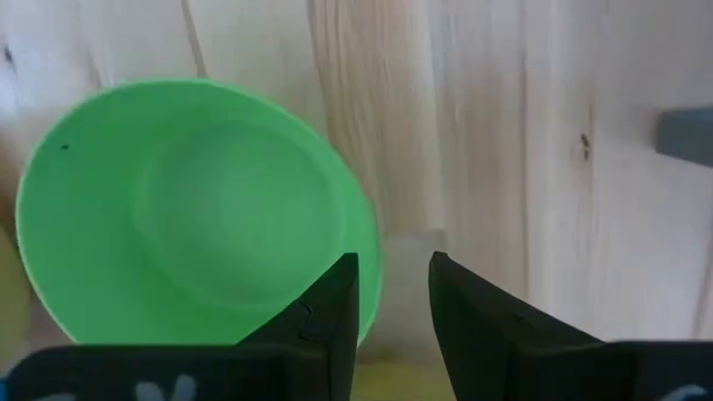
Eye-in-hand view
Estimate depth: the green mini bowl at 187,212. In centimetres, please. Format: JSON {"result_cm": 16.8}
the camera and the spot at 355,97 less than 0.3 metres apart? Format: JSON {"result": true}
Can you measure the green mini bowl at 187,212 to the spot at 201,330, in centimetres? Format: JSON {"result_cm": 5.4}
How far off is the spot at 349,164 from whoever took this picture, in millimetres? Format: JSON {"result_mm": 156}
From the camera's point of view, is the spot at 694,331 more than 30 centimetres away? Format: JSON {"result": false}
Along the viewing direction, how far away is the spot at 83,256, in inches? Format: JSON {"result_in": 5.6}
